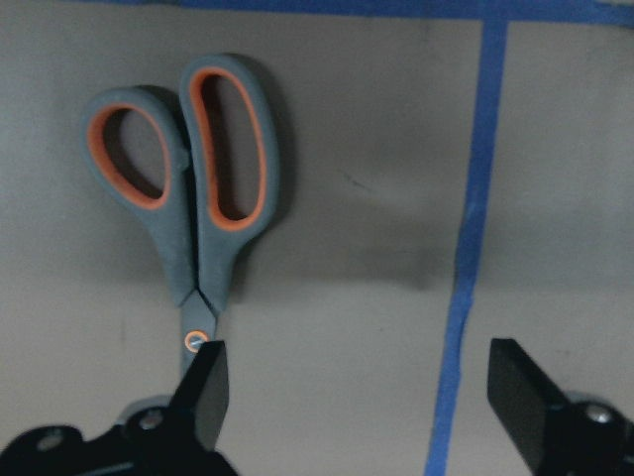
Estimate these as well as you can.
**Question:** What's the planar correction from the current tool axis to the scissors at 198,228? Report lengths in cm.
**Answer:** It's 6.9 centimeters left and 3.2 centimeters up in the gripper's frame.

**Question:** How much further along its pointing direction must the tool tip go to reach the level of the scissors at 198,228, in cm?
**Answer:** Roughly 5.3 centimeters.

